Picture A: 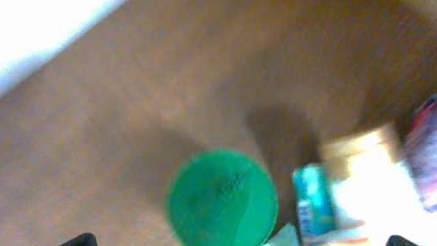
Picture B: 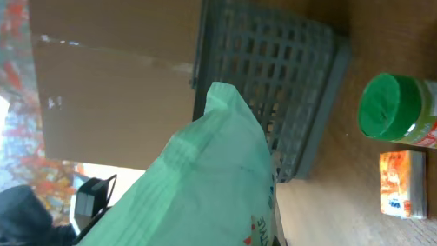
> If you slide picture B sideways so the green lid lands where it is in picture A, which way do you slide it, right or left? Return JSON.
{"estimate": "left"}
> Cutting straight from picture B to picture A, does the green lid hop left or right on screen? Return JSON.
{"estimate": "left"}
